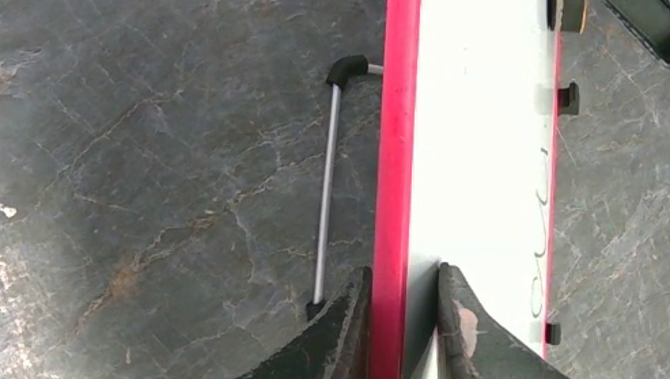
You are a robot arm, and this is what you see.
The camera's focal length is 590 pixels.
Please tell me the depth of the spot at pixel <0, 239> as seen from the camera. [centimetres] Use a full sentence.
The depth of the spot at pixel <0, 239> is 27.3 centimetres.
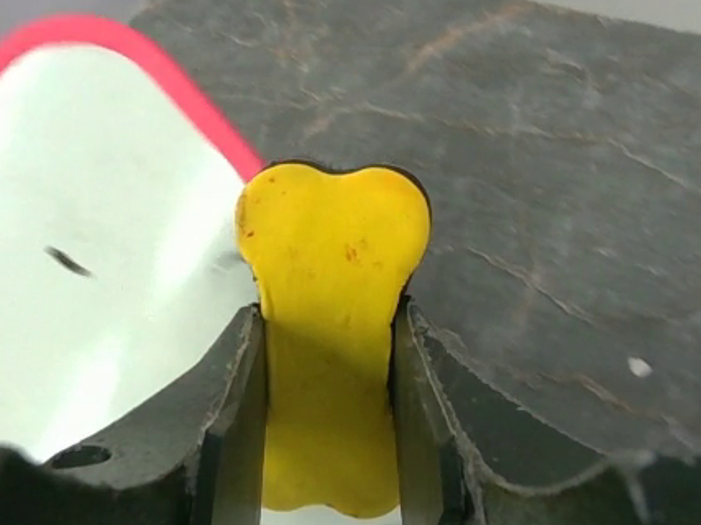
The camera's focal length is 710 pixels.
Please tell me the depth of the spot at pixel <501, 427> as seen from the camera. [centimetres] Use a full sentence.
The depth of the spot at pixel <501, 427> is 8.6 centimetres.
